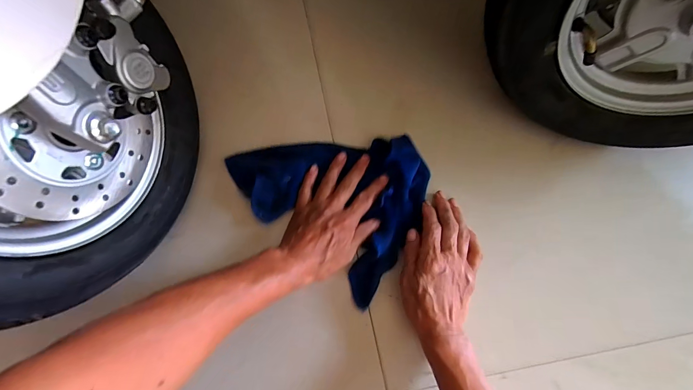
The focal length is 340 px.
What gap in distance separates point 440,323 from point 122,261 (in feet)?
1.11

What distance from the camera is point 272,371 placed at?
0.41 metres

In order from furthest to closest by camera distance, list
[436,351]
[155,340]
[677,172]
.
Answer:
1. [677,172]
2. [436,351]
3. [155,340]

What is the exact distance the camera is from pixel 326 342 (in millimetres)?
416

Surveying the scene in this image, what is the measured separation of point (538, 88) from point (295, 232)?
0.30 metres

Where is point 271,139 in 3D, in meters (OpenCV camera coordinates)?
(-0.103, -0.076, 0.469)

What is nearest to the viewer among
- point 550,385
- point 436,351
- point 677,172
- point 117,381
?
point 117,381

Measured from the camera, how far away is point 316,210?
1.338ft

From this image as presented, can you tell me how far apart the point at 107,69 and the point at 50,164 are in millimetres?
89

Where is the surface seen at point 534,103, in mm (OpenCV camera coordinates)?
(209, -101, 382)

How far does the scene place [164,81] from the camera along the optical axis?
0.33 metres

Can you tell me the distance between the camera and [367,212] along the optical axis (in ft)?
1.37

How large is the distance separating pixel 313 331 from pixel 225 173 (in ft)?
0.76

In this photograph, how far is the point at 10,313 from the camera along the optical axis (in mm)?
271

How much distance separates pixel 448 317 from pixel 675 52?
0.33 meters

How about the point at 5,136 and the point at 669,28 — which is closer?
the point at 5,136

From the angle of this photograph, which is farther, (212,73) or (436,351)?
(212,73)

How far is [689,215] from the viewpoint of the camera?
1.441 ft

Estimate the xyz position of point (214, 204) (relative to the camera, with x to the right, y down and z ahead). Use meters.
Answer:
(-0.174, 0.013, 0.451)

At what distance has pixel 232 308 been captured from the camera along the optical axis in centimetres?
28.9

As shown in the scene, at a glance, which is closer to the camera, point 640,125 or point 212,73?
point 640,125

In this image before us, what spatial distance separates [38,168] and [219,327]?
185mm

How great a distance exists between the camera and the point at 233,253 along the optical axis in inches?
17.49
